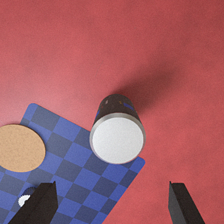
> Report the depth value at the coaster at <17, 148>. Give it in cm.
32.2 cm
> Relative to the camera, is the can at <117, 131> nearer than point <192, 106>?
yep
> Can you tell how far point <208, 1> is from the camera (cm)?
24.9 cm
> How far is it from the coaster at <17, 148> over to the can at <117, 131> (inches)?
9.2 in
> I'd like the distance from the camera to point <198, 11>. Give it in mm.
254 mm
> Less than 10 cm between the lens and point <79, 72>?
nope
